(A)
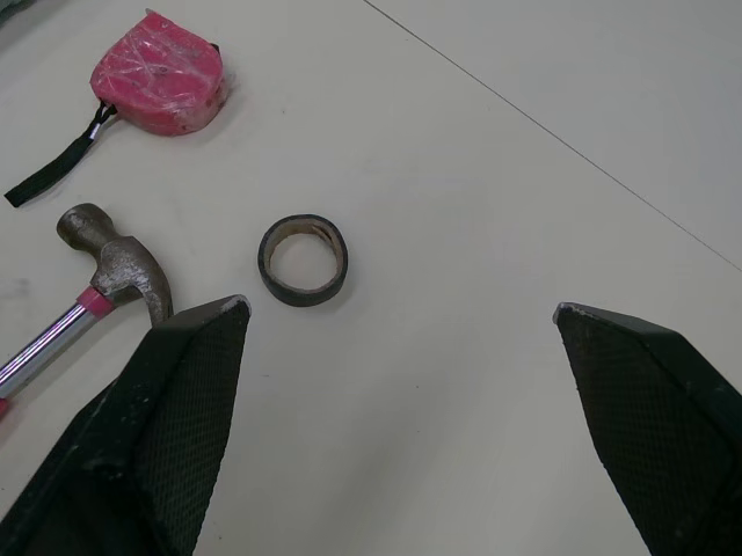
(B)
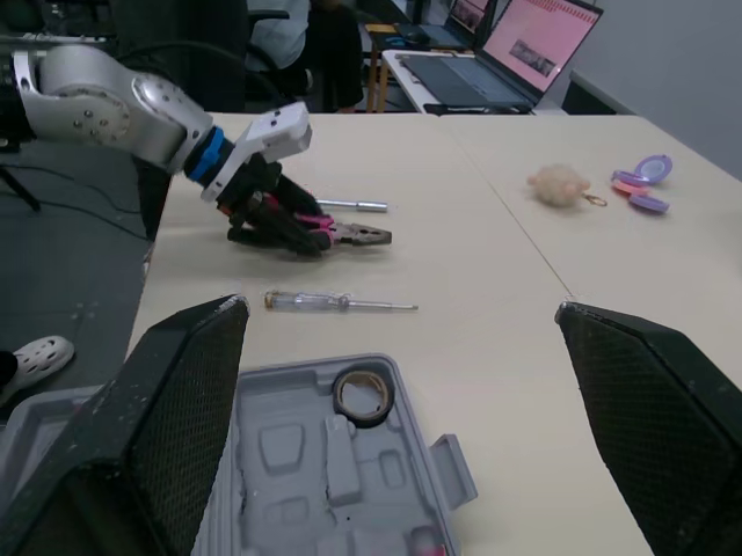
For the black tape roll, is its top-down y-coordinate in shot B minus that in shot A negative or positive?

Positive

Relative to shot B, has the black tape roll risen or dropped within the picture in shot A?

Risen

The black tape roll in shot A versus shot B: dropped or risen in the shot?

Risen

